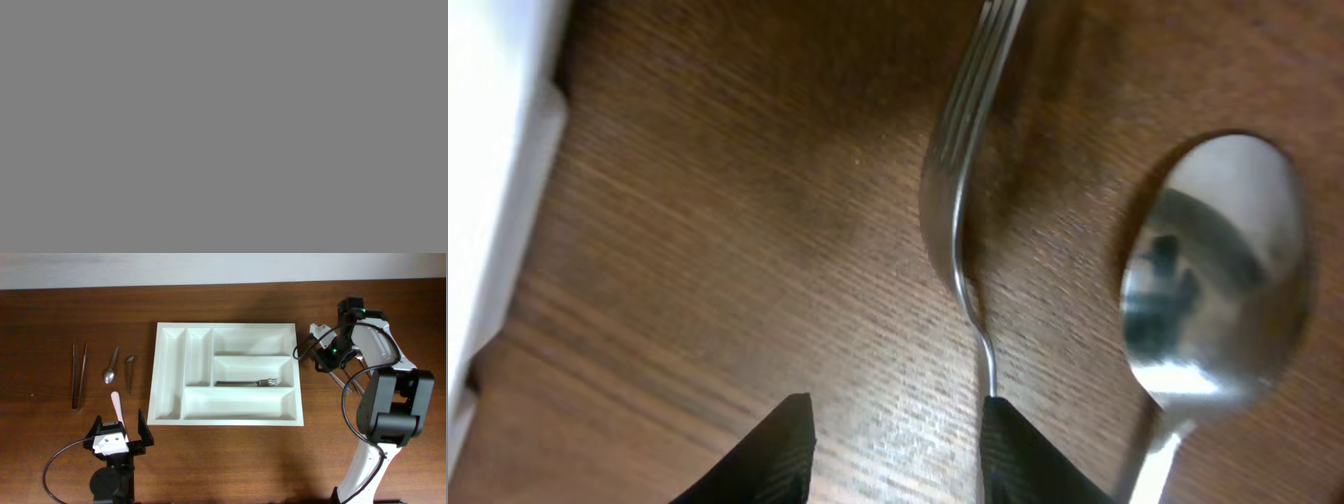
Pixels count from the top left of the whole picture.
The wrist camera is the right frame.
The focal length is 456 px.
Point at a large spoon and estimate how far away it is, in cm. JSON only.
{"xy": [1212, 281], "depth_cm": 11.3}
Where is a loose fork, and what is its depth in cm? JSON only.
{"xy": [944, 204], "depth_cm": 11.0}
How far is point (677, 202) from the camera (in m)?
0.12
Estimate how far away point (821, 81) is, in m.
0.10
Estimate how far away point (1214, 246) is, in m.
0.11
